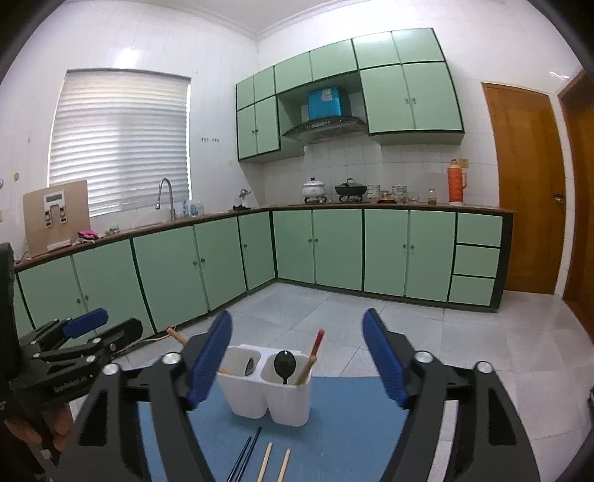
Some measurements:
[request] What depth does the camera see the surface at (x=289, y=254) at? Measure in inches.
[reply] Somewhere near 88.7 in.
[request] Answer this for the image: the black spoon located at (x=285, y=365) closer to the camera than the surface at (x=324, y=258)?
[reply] yes
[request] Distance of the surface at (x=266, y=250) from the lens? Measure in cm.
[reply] That's 225.4 cm.
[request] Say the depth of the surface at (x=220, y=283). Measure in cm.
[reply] I'd estimate 177.8 cm.
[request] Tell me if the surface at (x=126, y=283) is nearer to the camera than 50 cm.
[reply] no
